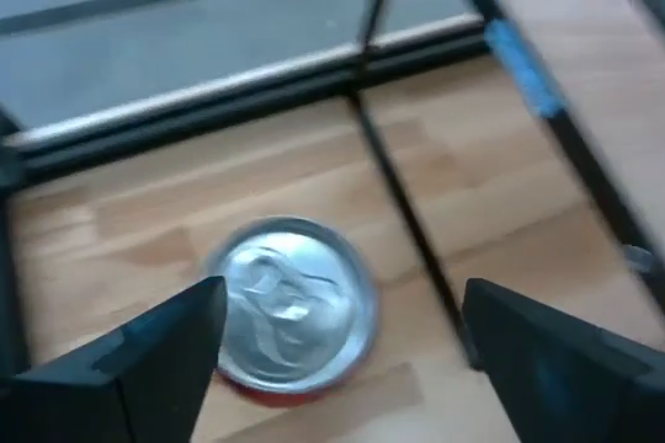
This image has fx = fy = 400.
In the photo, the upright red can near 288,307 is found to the left of the gripper.
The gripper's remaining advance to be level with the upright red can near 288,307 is 0.008 meters.
